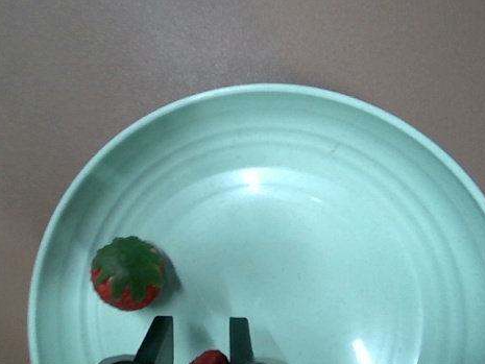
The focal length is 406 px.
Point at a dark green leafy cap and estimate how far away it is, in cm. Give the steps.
Pixel: (129, 273)
Endpoints: (99, 270), (160, 266)
Size in pixels = sqrt((160 - 99)**2 + (270 - 266)**2) = 61 px
Physical size ~ 2.5 cm
Depth = focal length * physical size / size in pixels = 406 * 2.5 / 61 = 16.6 cm
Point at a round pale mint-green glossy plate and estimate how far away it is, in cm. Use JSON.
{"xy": [389, 241], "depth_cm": 17.4}
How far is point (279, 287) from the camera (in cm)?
18.1
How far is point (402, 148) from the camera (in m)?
0.160
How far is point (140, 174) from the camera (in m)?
0.181
